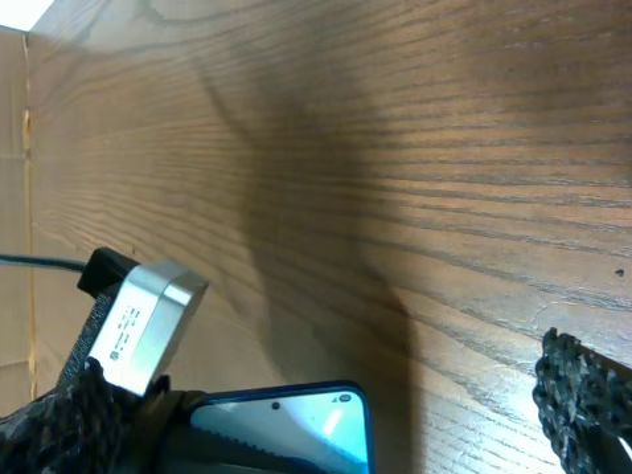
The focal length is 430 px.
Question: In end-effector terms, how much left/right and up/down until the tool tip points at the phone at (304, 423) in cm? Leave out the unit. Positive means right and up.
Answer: (-0.3, -7.1)

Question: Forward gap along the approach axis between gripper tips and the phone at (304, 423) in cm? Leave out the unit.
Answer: 5.6

